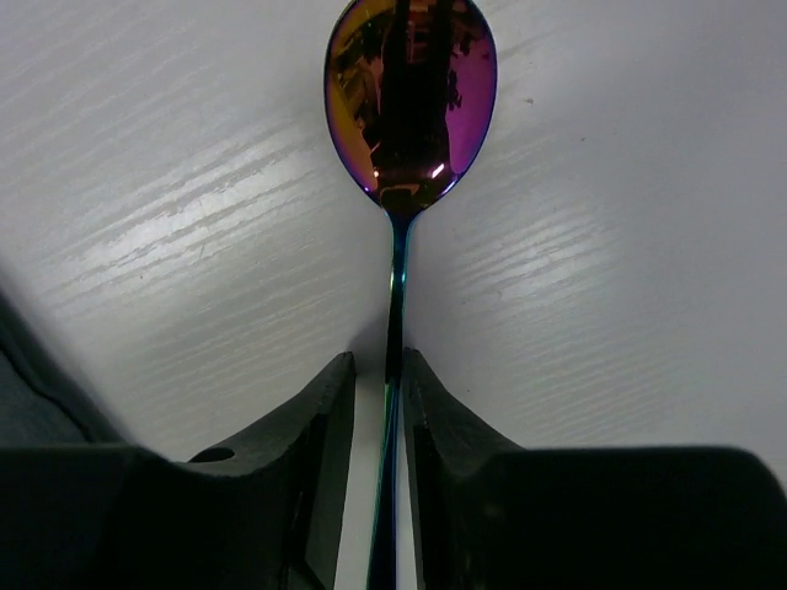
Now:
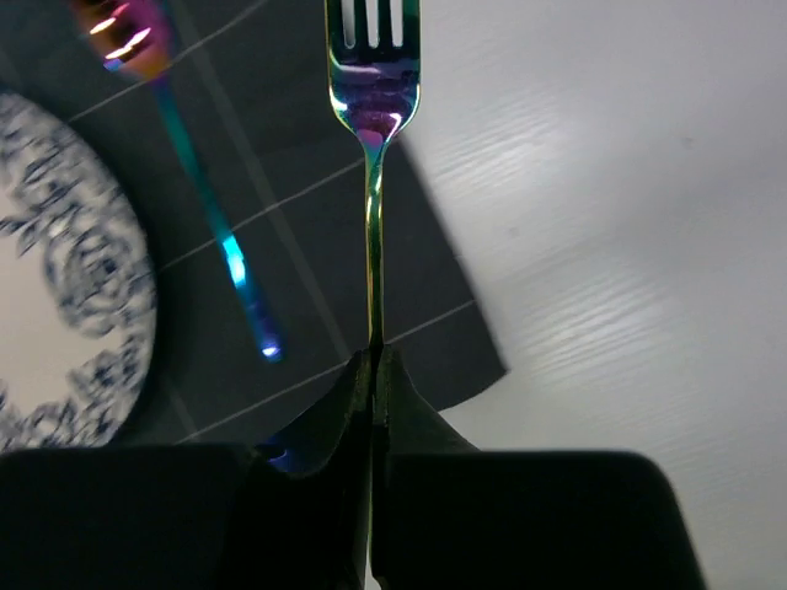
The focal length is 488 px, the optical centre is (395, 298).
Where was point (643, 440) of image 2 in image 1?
out of view
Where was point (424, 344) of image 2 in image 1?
out of view
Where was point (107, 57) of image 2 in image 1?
out of view
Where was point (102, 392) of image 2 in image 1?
out of view
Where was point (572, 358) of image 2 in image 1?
out of view
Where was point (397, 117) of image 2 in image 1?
moved
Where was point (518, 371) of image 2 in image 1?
out of view
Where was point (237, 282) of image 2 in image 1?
out of view
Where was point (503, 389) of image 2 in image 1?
out of view
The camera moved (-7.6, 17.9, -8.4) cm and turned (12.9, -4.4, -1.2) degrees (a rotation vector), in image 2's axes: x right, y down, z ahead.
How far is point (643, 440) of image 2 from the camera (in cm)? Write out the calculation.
Same point in image 1: out of view, so can't triangulate
Depth ≈ 24.7 cm
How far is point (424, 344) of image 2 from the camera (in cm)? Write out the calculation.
Same point in image 1: out of view, so can't triangulate
Depth ≈ 24.9 cm
